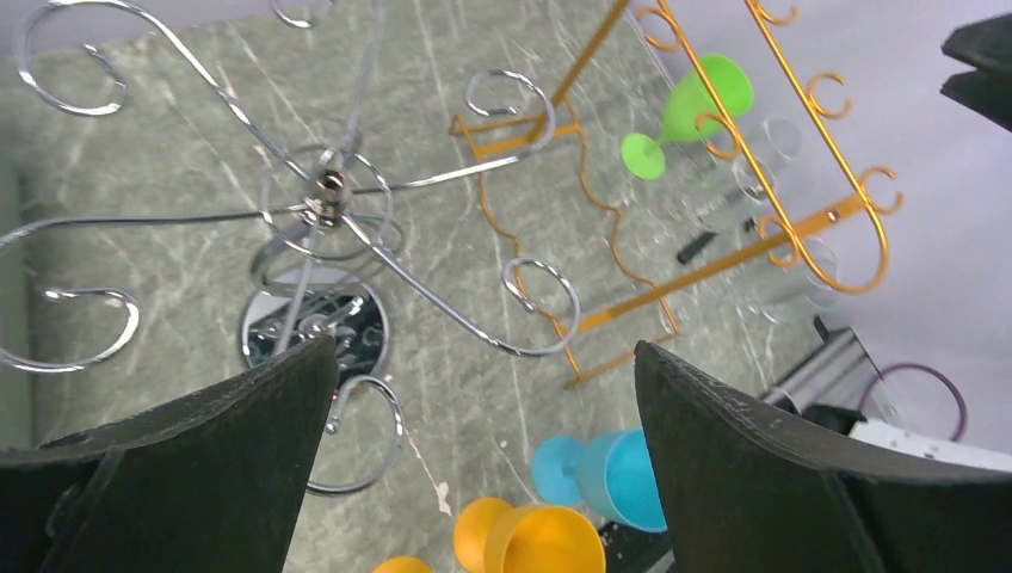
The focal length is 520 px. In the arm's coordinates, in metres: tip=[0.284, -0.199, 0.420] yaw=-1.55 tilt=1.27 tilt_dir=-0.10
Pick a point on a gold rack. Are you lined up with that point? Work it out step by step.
Gold rack: at (831, 215)
Going straight down, the gripper lands at: (357, 444)
Error right in the picture ≈ 0.261 m
Error up in the picture ≈ 0.131 m
Picture right, in the arm's axes = (cos(yaw), sin(yaw)) = (cos(-1.55), sin(-1.55)) = (0.021, -1.000)
Picture up, in the arm's axes = (-sin(yaw), cos(yaw)) = (1.000, 0.021)
Move = error right × picture right + error up × picture up = 0.261 × (0.021, -1.000) + 0.131 × (1.000, 0.021) = (0.136, -0.258) m
New position = tip + move = (0.284, -0.199) + (0.136, -0.258) = (0.420, -0.457) m
Length of the move = √(0.136² + (-0.258)²) = 0.292 m
Lined up (within 0.02 m)? 0.292 ≥ 0.02, so no
